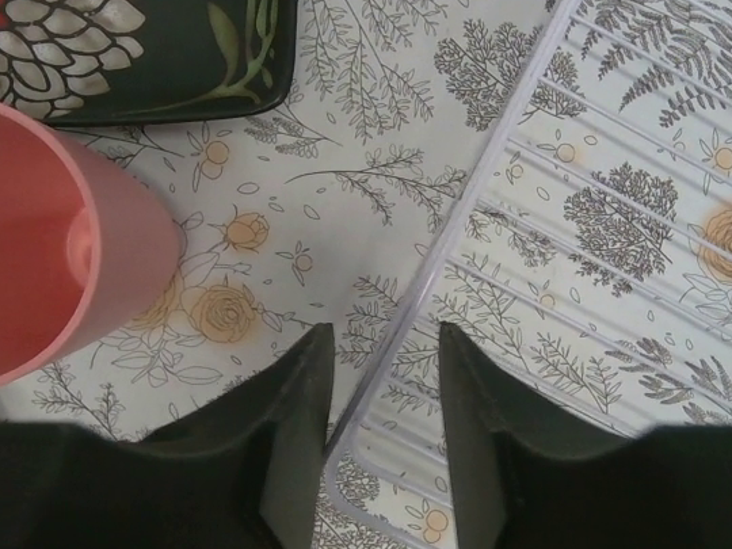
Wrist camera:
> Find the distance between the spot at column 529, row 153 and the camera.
About 249 mm from the camera.
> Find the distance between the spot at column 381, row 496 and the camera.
About 255 mm from the camera.
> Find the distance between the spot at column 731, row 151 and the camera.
About 251 mm from the camera.
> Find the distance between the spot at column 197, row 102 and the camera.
About 222 mm from the camera.
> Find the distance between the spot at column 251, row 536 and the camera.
About 67 mm from the camera.
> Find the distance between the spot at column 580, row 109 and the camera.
About 249 mm from the camera.
